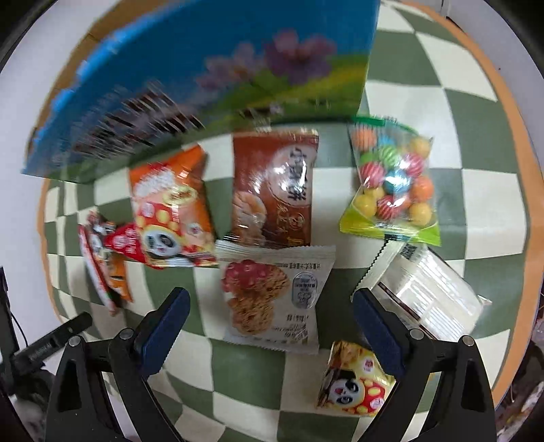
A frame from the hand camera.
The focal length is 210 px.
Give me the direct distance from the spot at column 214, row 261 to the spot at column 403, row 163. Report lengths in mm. 164 mm
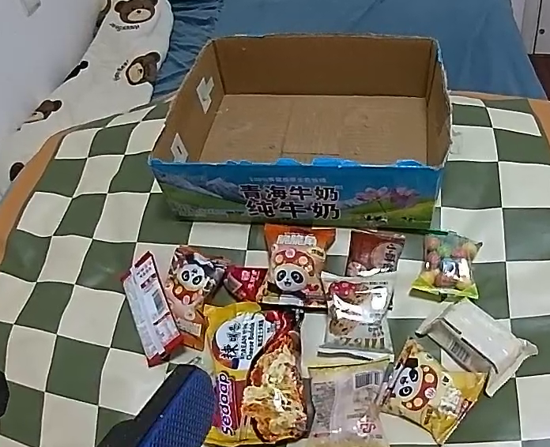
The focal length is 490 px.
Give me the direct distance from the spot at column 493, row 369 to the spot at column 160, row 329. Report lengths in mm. 366 mm
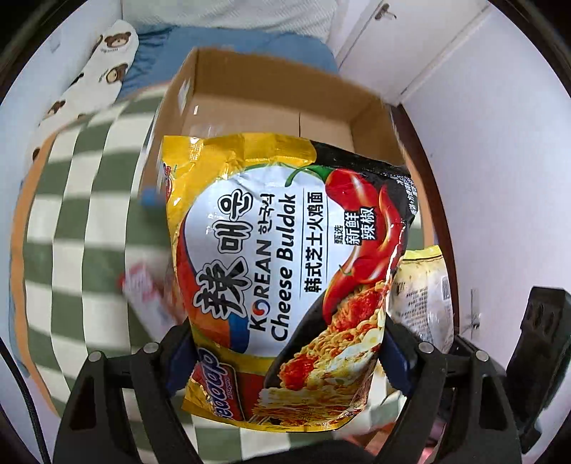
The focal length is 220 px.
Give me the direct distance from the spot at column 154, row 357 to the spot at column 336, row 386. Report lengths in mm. 79 mm
